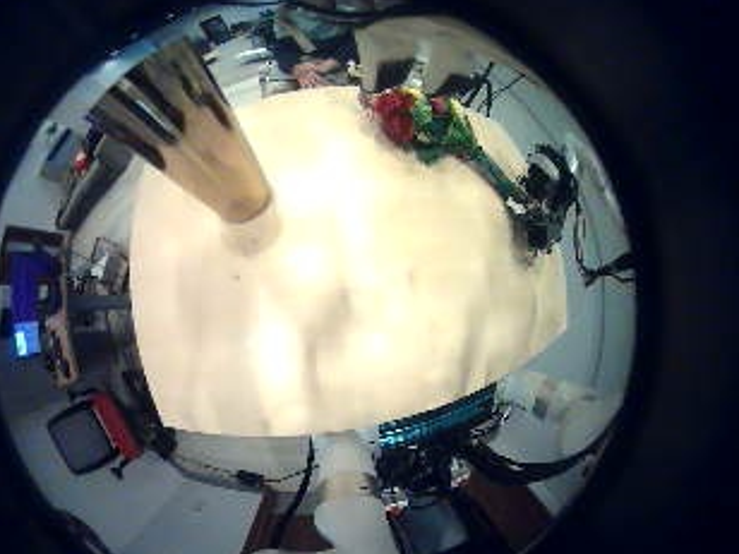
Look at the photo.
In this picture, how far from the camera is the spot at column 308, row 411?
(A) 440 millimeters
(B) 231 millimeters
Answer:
(B) 231 millimeters
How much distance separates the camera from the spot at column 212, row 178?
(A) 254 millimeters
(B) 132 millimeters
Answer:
(B) 132 millimeters
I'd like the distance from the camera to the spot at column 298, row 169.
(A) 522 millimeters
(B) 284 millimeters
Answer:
(B) 284 millimeters
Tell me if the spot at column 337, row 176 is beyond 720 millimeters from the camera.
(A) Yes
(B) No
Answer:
(B) No
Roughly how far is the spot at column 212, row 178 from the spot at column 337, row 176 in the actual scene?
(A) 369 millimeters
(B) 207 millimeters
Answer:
(B) 207 millimeters
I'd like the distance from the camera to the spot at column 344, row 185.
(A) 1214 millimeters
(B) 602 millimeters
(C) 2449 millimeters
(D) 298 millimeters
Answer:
(D) 298 millimeters
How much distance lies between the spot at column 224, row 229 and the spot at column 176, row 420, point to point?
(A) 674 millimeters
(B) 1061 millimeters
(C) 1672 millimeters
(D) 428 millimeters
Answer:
(D) 428 millimeters
